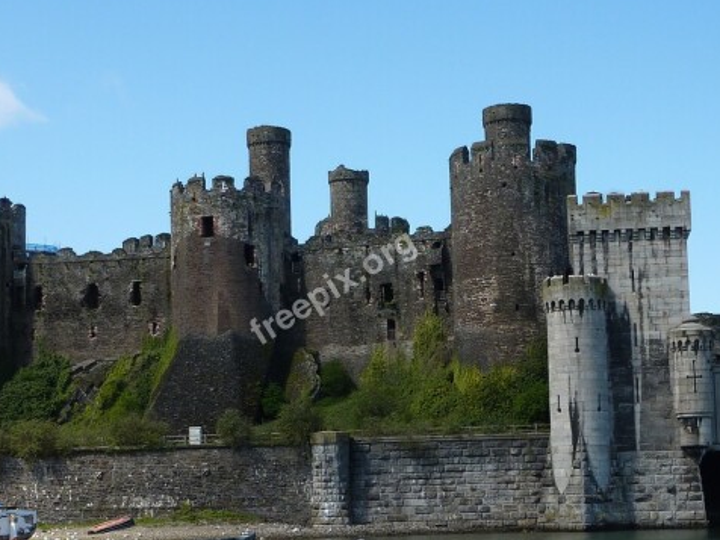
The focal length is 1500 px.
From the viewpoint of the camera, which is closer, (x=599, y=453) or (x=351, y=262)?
(x=599, y=453)

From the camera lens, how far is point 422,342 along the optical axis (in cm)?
6546

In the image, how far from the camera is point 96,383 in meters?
68.7

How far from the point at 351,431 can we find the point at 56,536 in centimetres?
1192

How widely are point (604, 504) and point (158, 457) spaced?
705 inches

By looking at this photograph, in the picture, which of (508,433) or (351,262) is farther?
(351,262)

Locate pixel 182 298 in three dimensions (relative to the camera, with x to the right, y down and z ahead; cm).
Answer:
(-773, 125, 6542)

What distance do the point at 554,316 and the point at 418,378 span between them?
9499 mm

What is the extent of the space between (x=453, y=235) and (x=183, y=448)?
14.7 meters

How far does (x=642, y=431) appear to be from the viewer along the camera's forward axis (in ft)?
186

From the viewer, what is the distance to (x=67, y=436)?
61533 mm

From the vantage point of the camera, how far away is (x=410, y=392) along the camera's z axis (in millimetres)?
63770

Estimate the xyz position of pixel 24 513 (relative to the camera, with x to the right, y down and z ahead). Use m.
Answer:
(-5.61, 4.07, 25.02)

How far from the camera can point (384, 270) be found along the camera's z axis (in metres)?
67.6

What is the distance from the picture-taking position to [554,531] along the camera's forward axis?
5523 cm

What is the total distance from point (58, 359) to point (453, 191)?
66.4ft

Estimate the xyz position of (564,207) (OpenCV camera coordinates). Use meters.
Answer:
(8.61, -2.60, 63.20)

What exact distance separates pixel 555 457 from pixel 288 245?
18425 mm

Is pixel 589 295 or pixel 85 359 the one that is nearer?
pixel 589 295

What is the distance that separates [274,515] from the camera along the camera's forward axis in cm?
5889

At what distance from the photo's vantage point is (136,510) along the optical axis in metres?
59.5
